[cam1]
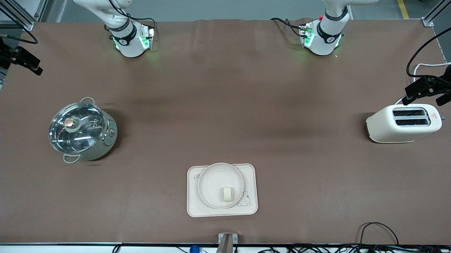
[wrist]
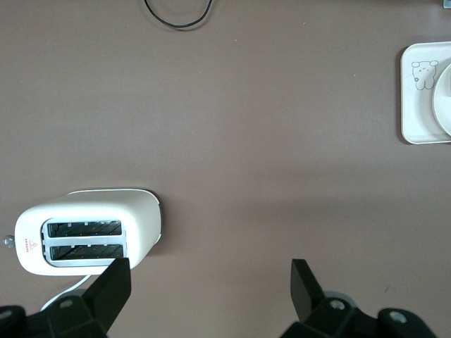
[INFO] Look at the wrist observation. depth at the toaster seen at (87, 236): 19 inches
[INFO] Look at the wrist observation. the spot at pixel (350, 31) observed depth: 24 inches
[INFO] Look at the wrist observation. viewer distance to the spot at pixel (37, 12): 23 inches
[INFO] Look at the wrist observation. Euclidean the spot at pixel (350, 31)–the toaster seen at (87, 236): 27 inches
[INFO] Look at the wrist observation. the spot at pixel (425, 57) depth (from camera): 24 inches
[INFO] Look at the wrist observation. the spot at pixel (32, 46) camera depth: 23 inches
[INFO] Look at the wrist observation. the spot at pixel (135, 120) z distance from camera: 24 inches
